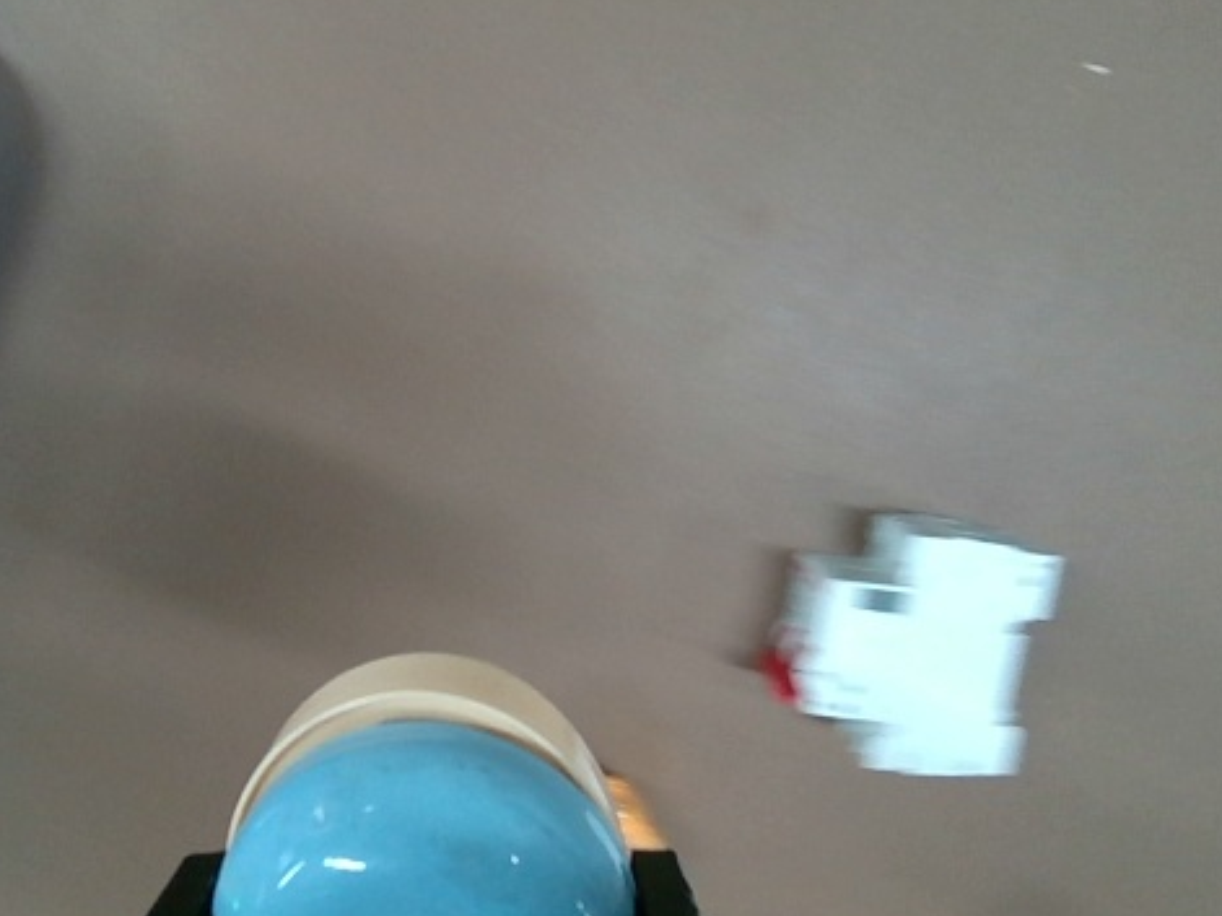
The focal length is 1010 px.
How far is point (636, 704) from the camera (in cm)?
35.3
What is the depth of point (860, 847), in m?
0.36
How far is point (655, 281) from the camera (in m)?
0.32
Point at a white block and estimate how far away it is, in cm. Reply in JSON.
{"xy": [922, 652], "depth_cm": 30.7}
